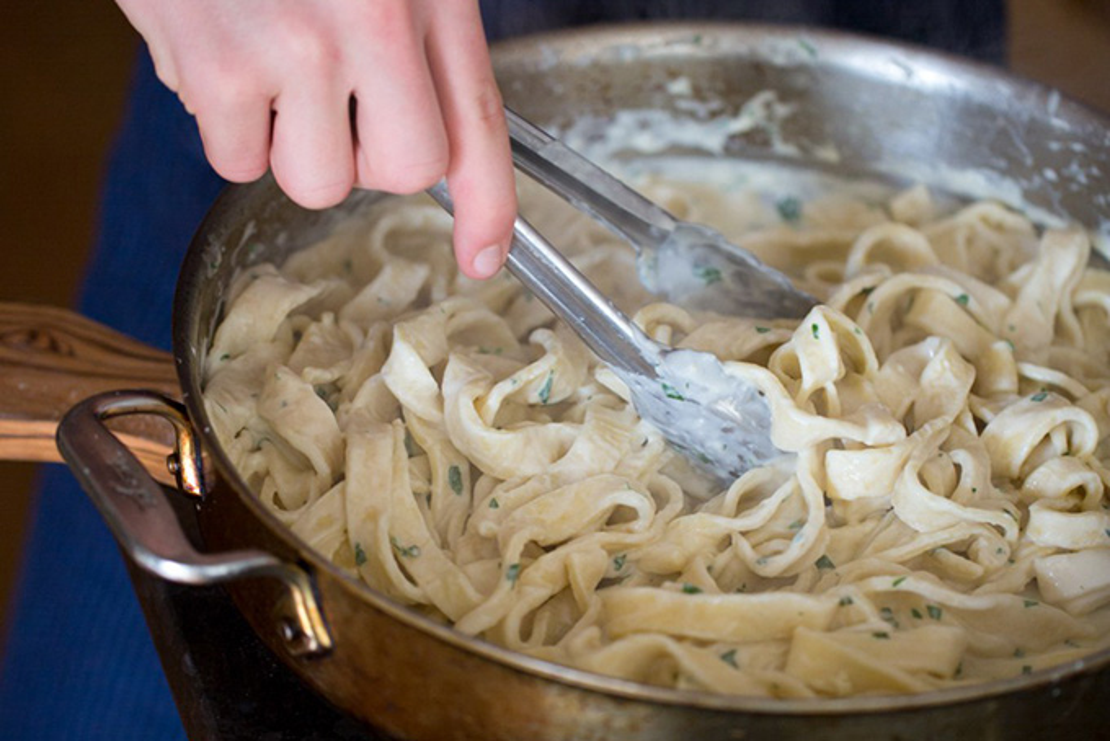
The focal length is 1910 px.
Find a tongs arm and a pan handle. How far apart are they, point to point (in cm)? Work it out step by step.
Tongs arm: at (572, 297), depth ≈ 57.3 cm
Pan handle: at (162, 523), depth ≈ 48.5 cm
Gap in the image plane ≈ 12.1 cm
Depth gap = 57.3 - 48.5 = 8.8 cm
Distance = √(gap in the image plane² + depth gap²) = √(12.1² + 8.8²) = 15.0 cm
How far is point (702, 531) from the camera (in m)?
0.579
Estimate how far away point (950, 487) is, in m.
0.595
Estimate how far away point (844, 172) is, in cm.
74.5
